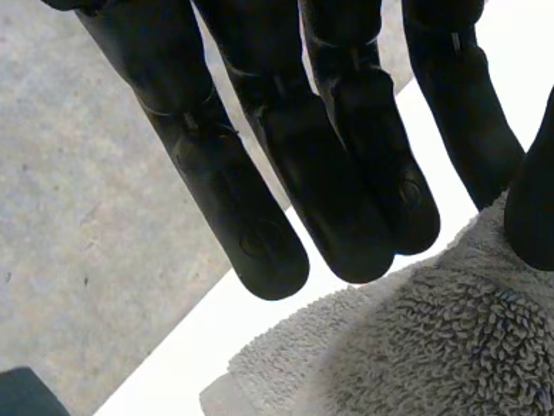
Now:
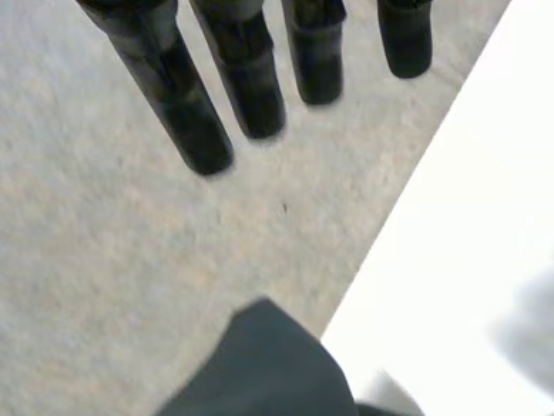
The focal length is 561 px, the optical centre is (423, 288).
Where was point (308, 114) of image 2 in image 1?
[133, 201]
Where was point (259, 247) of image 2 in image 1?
[47, 314]
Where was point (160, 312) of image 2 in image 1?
out of view
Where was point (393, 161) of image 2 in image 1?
[208, 261]
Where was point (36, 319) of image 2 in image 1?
out of view
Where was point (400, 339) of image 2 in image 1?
out of view
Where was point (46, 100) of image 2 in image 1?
out of view
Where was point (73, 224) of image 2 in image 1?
out of view
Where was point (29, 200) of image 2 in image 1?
out of view
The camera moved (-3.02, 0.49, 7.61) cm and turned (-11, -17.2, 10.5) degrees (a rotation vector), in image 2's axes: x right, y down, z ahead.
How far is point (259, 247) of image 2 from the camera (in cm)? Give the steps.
In image 1: (47, 314)
Lens distortion: small
Corrected for the turn = (47, 314) rotated by (11, 17.2, -10.5) degrees = (255, 255)
Shift in y = 255 - 247 = 8 px, too small to triangulate
Depth by eye ~ 57.4 cm
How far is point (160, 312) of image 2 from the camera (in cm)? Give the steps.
In image 1: out of view, so can't triangulate
Depth by eye ~ 56.2 cm
